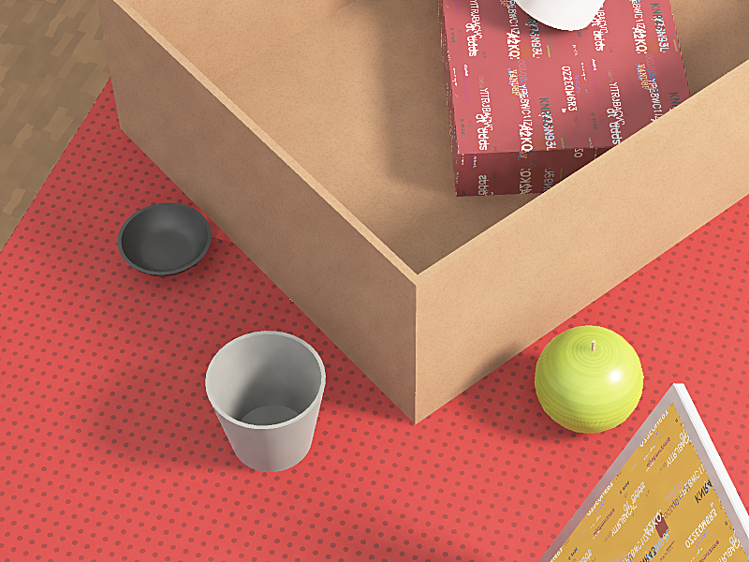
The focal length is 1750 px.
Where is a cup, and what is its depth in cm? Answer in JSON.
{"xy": [267, 395], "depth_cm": 132.9}
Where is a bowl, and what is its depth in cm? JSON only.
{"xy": [164, 239], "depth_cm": 144.0}
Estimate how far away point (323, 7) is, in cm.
159.2
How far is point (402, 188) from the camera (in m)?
1.472
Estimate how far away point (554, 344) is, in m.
1.294
